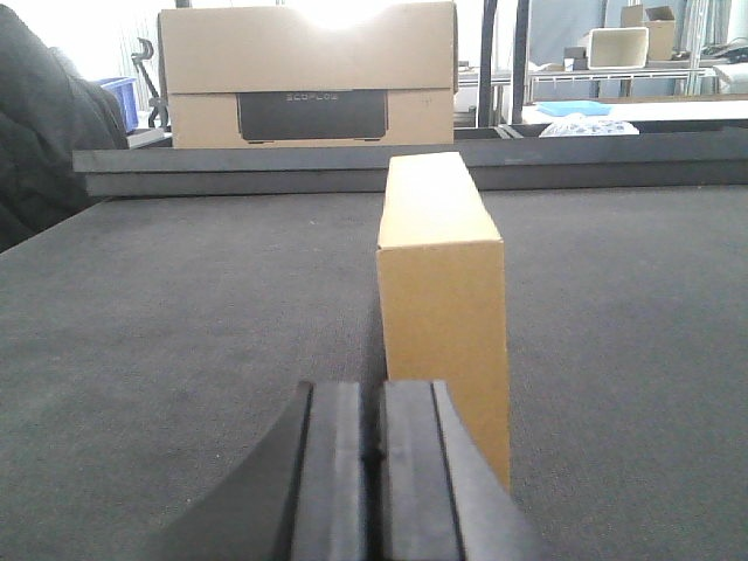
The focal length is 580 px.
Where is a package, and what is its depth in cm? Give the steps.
Pixel: (443, 282)
Endpoints: (384, 323), (504, 318)
Size in the image = sqrt((504 - 384)^2 + (323 - 318)^2) = 120 px
True size: about 5.1 cm
Distance = focal length * true size / size in the image = 580 * 5.1 / 120 = 24.6 cm
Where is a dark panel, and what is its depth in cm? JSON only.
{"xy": [313, 117], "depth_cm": 97.9}
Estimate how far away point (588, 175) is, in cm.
92.3
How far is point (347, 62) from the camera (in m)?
0.957
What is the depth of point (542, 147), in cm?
91.1
